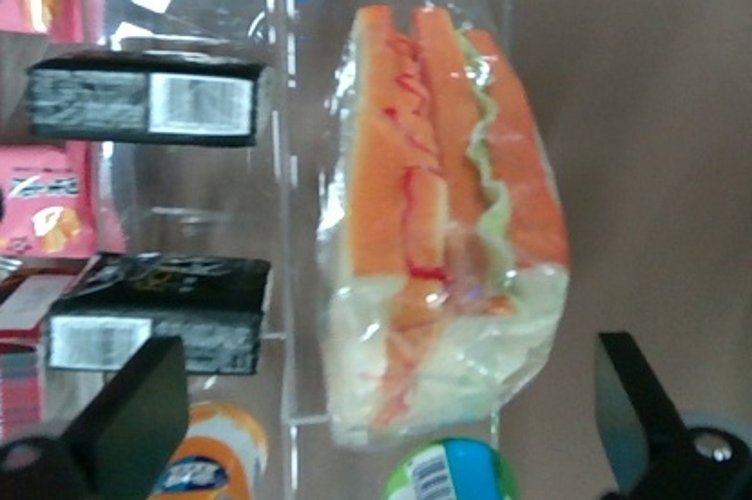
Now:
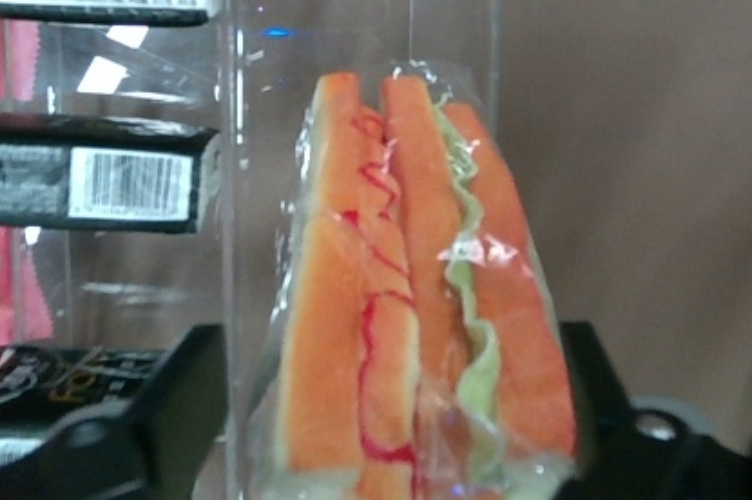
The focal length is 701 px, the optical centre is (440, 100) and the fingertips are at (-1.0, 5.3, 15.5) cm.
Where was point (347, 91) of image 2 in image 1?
[382, 19]
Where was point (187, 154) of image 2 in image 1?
[247, 78]
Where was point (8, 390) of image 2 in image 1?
[101, 282]
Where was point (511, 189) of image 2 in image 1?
[523, 96]
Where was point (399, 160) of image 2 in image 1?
[428, 72]
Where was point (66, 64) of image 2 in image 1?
[128, 12]
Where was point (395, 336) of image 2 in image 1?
[428, 194]
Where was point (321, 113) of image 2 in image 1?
[362, 37]
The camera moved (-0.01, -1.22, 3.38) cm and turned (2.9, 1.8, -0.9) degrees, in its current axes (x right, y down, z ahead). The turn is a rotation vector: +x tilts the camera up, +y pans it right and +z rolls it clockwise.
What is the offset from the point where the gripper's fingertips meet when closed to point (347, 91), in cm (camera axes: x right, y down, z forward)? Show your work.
Match in image 1: (382, 19)
Lens distortion: small
Without the rotation = (382, 19) rotated by (-2.9, -1.8, 0.9) degrees = (361, 54)
Parallax in y = 54 − 91 = -37 px
Pixels from centre = 54 − 100 = -46 px
Depth = (focal length × move down − pixels from centre × move ahead) ÷ parallax = (701 × (-1.22) − (-46) × 3.38) ÷ (-37) = (-855.22 − (-155.48)) ÷ (-37) = -699.74 ÷ (-37) = 18.9 cm
Right of the camera = (x − centre x) × depth ÷ focal length = (347 − 440) × 18.9 ÷ 701 = -2.5 cm
Down from the camera = (y − centre y) × depth ÷ focal length = (91 − 100) × 18.9 ÷ 701 = -0.2 cm
Offset = (right, down, depth) − fingertips = (-2.5, -0.2, 18.9) − (-1.0, 5.3, 15.5) = (-1.5, -5.5, 3.4) cm
Between the fingers? no
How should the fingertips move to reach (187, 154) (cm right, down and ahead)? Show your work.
Match in image 1: (247, 78)
Lens distortion: small
Without the rotation = (247, 78) rotated by (-2.9, -1.8, 0.9) degrees = (223, 110)
Parallax in y = 110 − 154 = -44 px
Pixels from centre = 110 − 100 = 10 px
Depth = (focal length × move down − pixels from centre × move ahead) ÷ parallax = (701 × (-1.22) − 10 × 3.38) ÷ (-44) = (-855.22 − 33.8) ÷ (-44) = -889.02 ÷ (-44) = 20.2 cm
Right of the camera = (x − centre x) × depth ÷ focal length = (187 − 440) × 20.2 ÷ 701 = -7.3 cm
Down from the camera = (y − centre y) × depth ÷ focal length = (154 − 100) × 20.2 ÷ 701 = 1.6 cm
Offset = (right, down, depth) − fingertips = (-7.3, 1.6, 20.2) − (-1.0, 5.3, 15.5) = (-6.3, -3.7, 4.7) cm
Between the fingers? no
